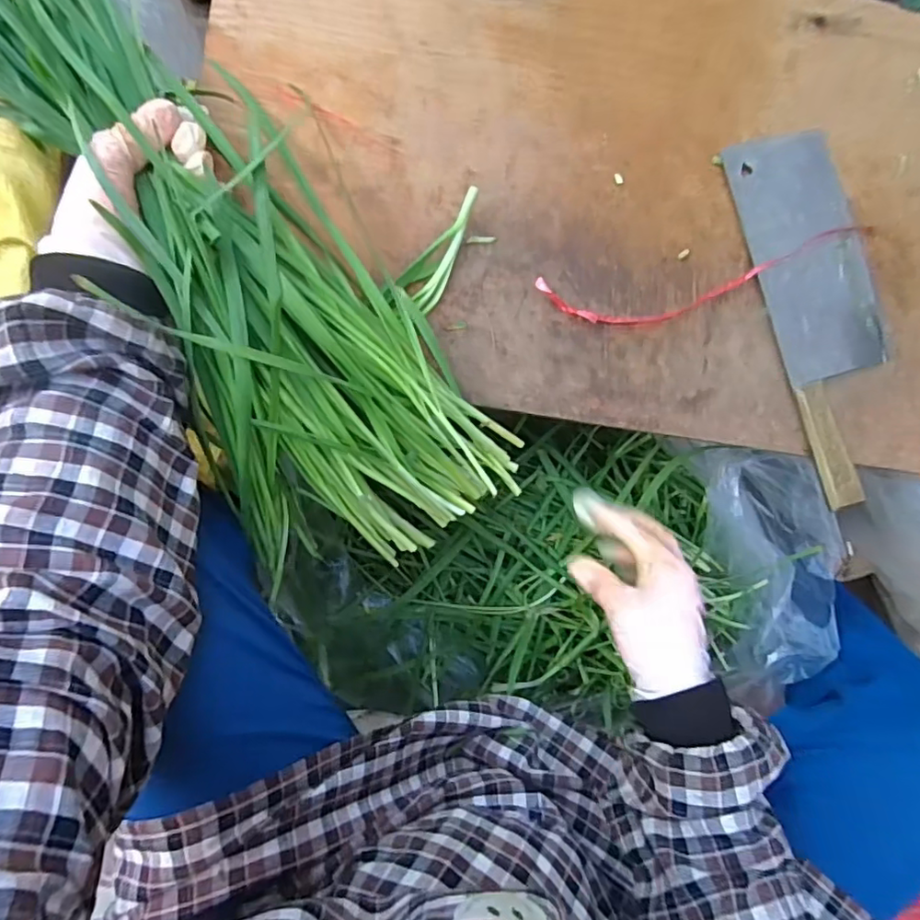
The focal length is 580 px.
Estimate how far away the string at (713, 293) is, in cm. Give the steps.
Edges: (535, 289), (870, 231)
True span ≈ 26.6 cm
Apparent span = √((870 - 535)² + (289 - 231)²) = 340 px
Depth = focal length × true span / apparent span = 580 × 26.6 / 340 = 45.4 cm
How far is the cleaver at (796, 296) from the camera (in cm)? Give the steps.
Edges: (747, 141), (861, 503)
True span ≈ 30.4 cm
Apparent span = √((861 - 747)² + (503 - 141)²) = 380 px
Depth = focal length × true span / apparent span = 580 × 30.4 / 380 = 46.4 cm
